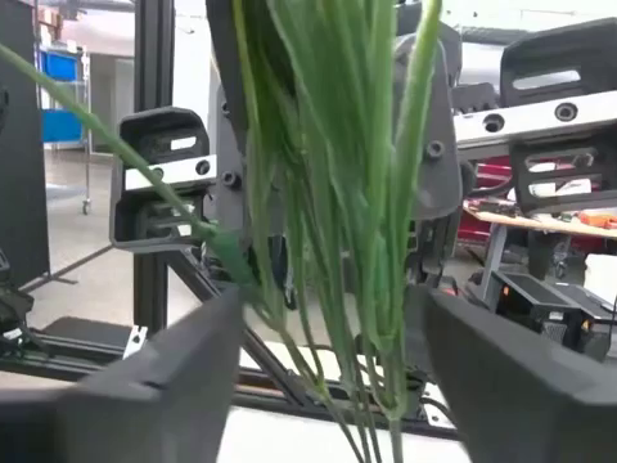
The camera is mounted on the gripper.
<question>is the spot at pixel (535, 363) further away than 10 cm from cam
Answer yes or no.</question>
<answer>no</answer>
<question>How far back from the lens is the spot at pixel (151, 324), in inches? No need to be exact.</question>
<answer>Somewhere near 22 in.</answer>
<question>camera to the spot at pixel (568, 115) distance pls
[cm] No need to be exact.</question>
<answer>Roughly 12 cm from the viewpoint.</answer>
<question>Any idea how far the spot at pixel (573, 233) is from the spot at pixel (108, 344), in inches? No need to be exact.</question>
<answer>It's about 117 in.</answer>
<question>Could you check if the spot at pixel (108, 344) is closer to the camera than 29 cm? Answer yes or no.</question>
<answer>no</answer>
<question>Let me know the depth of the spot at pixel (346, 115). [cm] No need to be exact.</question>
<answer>That's 9 cm.</answer>
